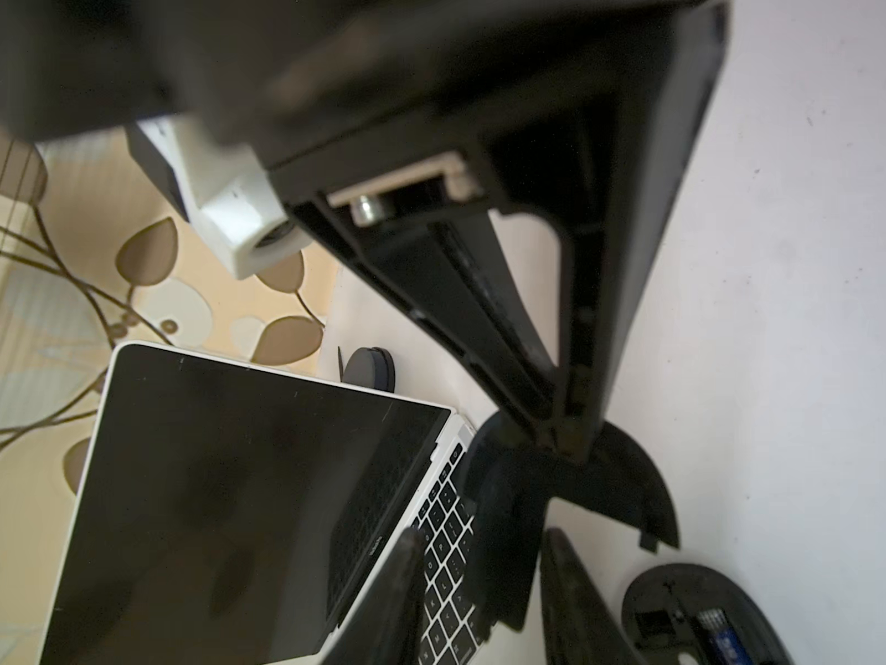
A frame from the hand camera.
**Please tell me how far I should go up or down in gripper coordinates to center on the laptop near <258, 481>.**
4.4 inches down.

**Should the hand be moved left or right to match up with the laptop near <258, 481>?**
Left.

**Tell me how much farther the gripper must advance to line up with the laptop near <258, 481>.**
4.8 inches.

